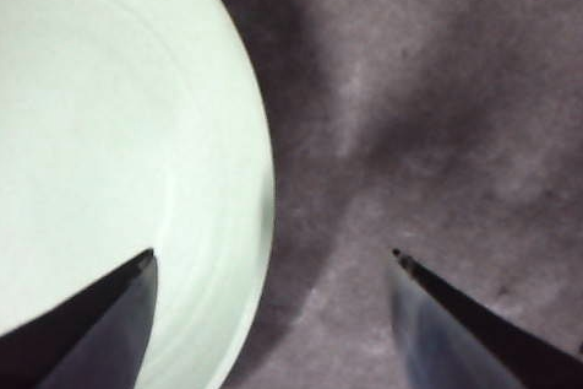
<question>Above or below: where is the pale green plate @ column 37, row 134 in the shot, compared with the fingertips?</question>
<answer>above</answer>
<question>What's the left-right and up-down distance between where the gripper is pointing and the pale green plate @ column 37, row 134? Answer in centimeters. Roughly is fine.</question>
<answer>9 centimetres left, 1 centimetre up</answer>
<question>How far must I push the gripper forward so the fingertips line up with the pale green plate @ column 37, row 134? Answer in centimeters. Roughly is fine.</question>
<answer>approx. 8 centimetres</answer>
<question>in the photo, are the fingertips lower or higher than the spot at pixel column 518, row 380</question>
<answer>higher</answer>
